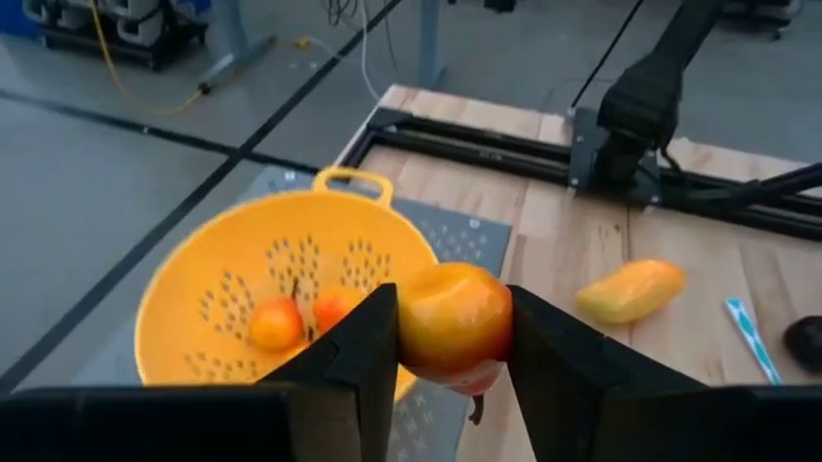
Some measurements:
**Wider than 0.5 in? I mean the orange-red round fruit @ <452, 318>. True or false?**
true

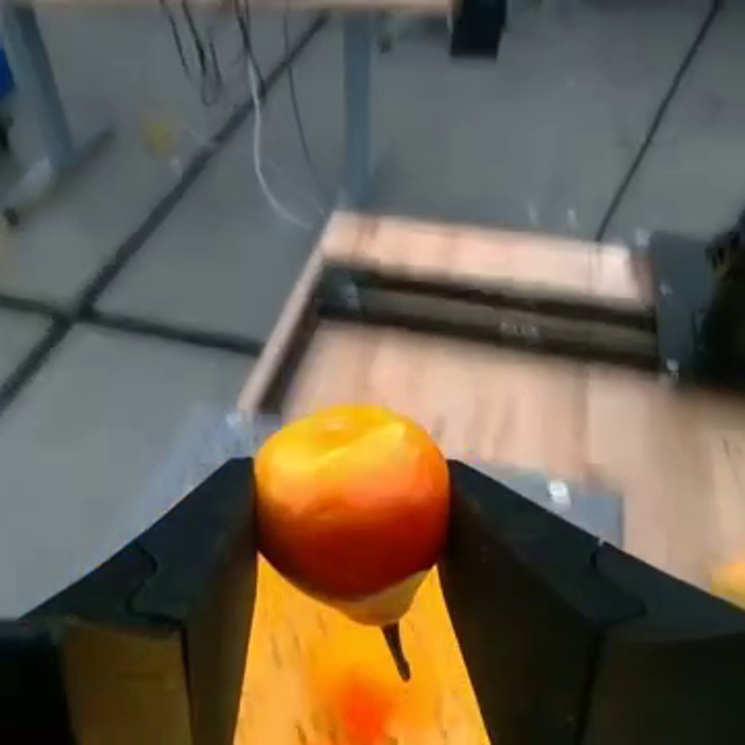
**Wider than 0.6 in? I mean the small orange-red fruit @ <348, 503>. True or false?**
true

